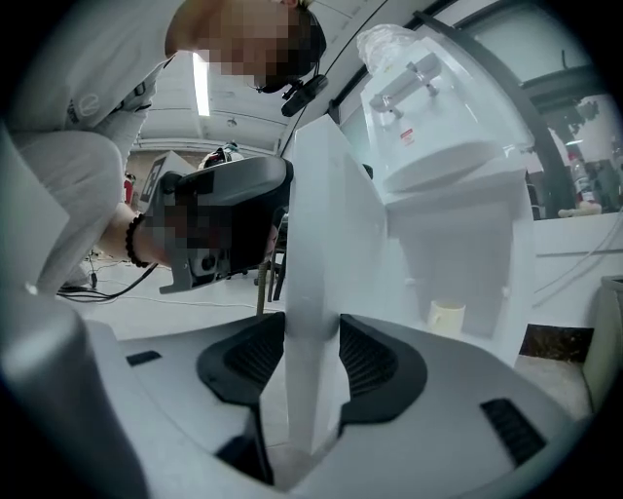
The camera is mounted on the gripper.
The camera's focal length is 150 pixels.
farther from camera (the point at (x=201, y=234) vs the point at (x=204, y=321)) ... The point at (x=204, y=321)
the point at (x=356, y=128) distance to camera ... 134.8 cm
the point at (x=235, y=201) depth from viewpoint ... 10.8 cm
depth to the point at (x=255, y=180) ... 9.7 cm
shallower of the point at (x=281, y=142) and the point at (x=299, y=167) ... The point at (x=299, y=167)
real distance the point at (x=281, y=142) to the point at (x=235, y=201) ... 374.0 cm
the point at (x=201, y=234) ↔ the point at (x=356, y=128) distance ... 188.5 cm
